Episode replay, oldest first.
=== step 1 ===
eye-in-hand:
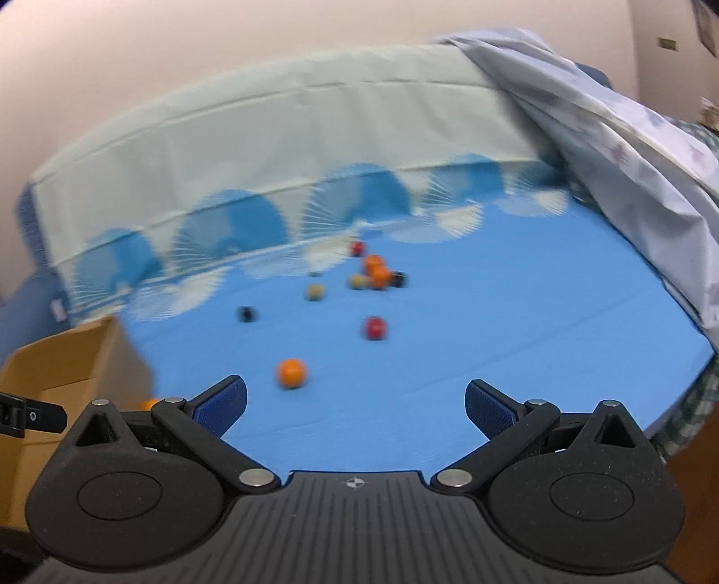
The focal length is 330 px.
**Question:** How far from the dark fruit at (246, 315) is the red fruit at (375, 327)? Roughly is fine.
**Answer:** 9 inches

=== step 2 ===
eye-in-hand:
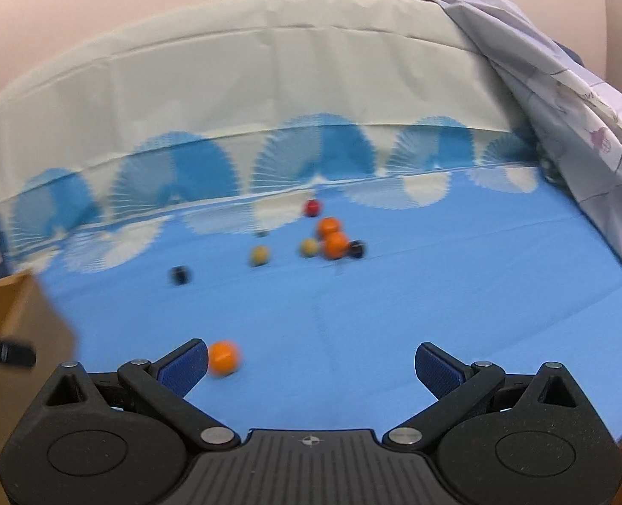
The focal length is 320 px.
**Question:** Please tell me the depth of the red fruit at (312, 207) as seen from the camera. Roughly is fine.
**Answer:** 22 inches

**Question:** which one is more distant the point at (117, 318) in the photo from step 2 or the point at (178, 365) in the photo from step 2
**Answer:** the point at (117, 318) in the photo from step 2

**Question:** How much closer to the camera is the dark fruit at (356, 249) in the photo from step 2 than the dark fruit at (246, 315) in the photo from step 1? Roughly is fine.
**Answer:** 4 inches

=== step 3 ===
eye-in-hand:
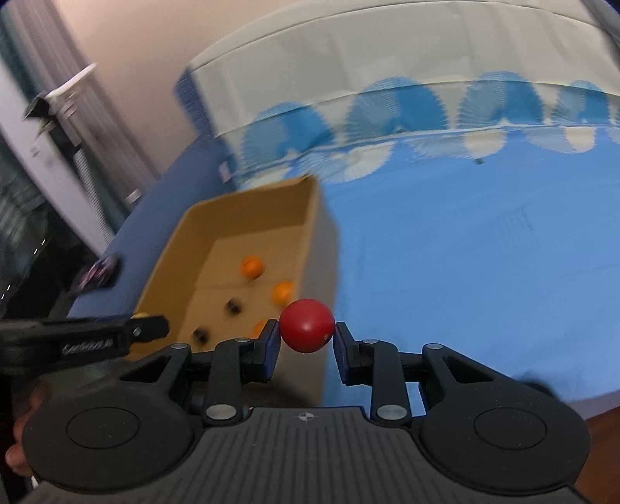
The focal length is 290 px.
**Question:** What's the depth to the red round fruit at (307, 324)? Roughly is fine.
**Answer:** 5 inches

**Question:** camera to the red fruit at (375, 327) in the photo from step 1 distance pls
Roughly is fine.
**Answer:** 19 inches

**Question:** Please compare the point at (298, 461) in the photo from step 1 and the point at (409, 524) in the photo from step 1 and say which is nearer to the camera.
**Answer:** the point at (409, 524) in the photo from step 1

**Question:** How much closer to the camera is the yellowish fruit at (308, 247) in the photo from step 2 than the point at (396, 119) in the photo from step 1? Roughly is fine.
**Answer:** 9 inches

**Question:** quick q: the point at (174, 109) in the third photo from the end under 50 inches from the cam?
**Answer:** yes

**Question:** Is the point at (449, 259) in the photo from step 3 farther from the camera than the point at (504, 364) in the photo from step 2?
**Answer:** yes

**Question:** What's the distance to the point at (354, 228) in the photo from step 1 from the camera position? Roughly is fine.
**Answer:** 30 inches

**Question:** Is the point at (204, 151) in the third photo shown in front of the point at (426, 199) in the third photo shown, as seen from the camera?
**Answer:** no

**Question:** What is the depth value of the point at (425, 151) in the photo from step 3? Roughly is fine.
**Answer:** 24 inches

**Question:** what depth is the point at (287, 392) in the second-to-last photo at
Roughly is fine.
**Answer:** 12 inches

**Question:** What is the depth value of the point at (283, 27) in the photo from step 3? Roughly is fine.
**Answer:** 21 inches

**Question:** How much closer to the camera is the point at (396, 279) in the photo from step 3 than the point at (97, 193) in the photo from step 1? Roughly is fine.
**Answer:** 5 inches

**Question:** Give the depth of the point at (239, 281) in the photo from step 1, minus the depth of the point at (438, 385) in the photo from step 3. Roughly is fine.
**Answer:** 24 inches

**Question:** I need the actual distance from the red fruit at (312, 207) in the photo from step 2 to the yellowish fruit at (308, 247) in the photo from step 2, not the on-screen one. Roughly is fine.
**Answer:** 4 inches

